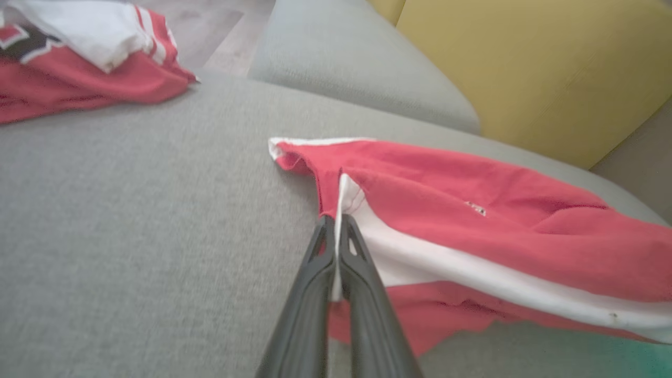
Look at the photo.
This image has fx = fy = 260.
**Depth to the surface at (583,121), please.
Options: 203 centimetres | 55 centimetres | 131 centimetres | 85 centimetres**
55 centimetres

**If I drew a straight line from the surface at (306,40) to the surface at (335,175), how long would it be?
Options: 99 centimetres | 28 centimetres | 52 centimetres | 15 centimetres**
52 centimetres

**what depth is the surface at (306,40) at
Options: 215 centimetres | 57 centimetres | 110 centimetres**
57 centimetres

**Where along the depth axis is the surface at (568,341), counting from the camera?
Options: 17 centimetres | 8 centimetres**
17 centimetres

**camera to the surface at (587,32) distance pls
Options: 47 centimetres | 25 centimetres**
47 centimetres

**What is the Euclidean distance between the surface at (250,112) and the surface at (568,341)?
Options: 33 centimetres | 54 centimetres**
33 centimetres

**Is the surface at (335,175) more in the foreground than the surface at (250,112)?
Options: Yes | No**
Yes

